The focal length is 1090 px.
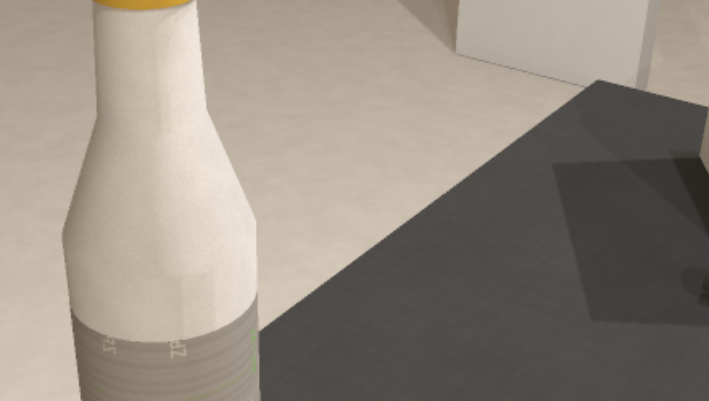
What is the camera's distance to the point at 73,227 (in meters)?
0.329

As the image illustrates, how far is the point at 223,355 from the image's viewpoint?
13.48 inches

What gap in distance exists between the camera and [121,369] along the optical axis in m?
0.336

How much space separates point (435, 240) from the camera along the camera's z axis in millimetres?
615

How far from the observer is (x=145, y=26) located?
29.9 centimetres

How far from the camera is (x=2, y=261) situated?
88.85 inches

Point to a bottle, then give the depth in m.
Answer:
[163, 284], 0.321 m
